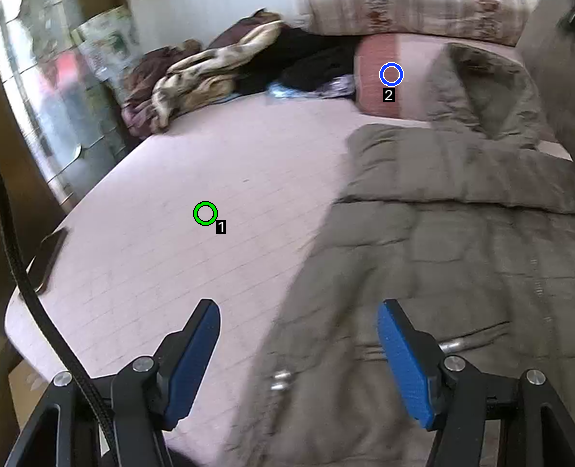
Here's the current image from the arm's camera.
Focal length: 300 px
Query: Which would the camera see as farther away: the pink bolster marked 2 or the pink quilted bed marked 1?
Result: pink bolster
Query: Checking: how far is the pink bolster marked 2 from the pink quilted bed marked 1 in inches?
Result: 21.2
